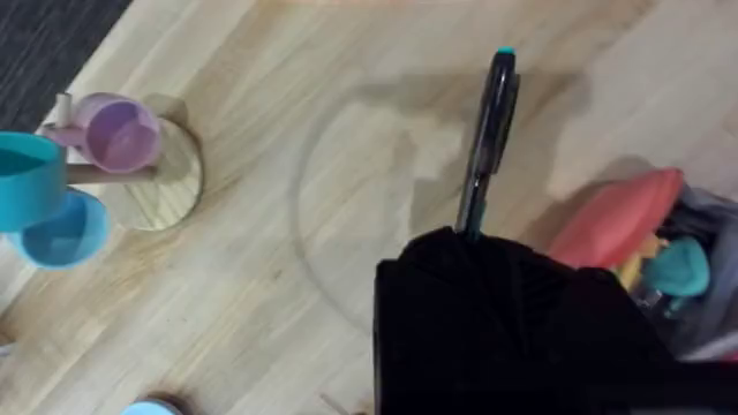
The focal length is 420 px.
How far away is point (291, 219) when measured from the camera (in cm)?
35.6

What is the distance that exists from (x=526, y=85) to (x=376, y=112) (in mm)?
114

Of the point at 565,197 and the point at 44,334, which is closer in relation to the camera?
the point at 565,197

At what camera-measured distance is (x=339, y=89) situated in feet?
1.109

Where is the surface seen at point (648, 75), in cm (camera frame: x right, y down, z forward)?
(19.9, -9.6, 29.5)

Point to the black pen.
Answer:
[488, 137]

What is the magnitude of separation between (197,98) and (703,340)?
40.4 cm

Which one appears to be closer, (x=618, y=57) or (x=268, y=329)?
(x=618, y=57)

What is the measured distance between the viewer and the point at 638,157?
30.2 centimetres

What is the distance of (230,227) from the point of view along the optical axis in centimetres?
36.8

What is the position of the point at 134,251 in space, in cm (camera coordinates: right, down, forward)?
(-21.4, 3.7, 38.8)

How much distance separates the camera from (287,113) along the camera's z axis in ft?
1.143

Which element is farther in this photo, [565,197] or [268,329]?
[268,329]

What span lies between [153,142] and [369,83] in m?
0.174

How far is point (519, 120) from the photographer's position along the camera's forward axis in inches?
12.38

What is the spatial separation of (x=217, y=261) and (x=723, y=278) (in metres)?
0.367

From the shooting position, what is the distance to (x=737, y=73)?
11.23 inches

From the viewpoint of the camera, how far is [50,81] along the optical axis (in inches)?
39.97
